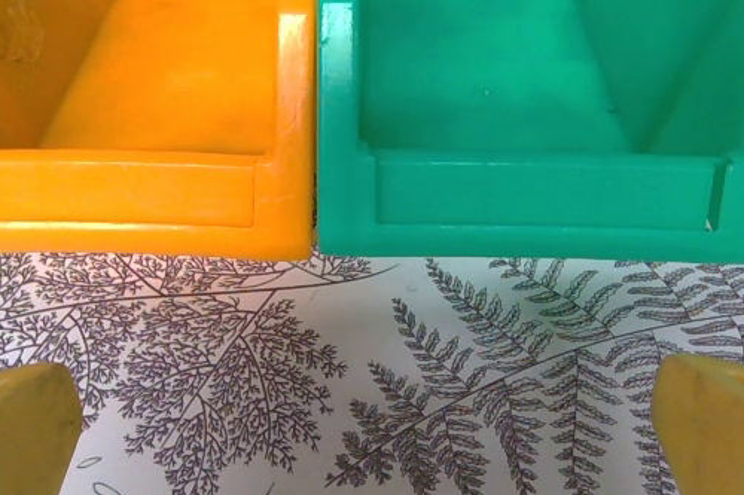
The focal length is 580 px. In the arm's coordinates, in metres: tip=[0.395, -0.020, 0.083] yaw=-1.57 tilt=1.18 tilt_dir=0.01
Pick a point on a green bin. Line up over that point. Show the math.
Green bin: pixel (549, 33)
Spot straight below the gripper: (373, 493)
Gap right in the image ≈ 0.084 m
Gap up in the image ≈ 0.180 m
Image right, in the arm's axes = (cos(yaw), sin(yaw)) = (cos(-1.57), sin(-1.57)) = (0.001, -1.000)
Image up, in the arm's axes = (-sin(yaw), cos(yaw)) = (1.000, 0.001)
Move = gap right * image right + gap up * image up = 0.084 * (0.001, -1.000) + 0.180 * (1.000, 0.001) = (0.180, -0.084) m
New position = tip + move = (0.395, -0.020) + (0.180, -0.084) = (0.575, -0.104) m
Length of the move = sqrt(0.180^2 + (-0.084)^2) = 0.199 m
Lined up before the move (within 0.02 m)? 0.199 >= 0.02, so no
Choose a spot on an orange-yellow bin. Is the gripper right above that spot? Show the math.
Orange-yellow bin: pixel (148, 49)
Spot straight below the gripper: (373, 493)
Gap right in the image ≈ -0.094 m
Gap up in the image ≈ 0.174 m
Image right, in the arm's axes = (cos(yaw), sin(yaw)) = (cos(-1.57), sin(-1.57)) = (0.001, -1.000)
Image up, in the arm's axes = (-sin(yaw), cos(yaw)) = (1.000, 0.001)
Move = gap right * image right + gap up * image up = -0.094 * (0.001, -1.000) + 0.174 * (1.000, 0.001) = (0.174, 0.094) m
New position = tip + move = (0.395, -0.020) + (0.174, 0.094) = (0.569, 0.074) m
Length of the move = sqrt(0.174^2 + 0.094^2) = 0.198 m
Lined up (within 0.02 m)? 0.198 >= 0.02, so no
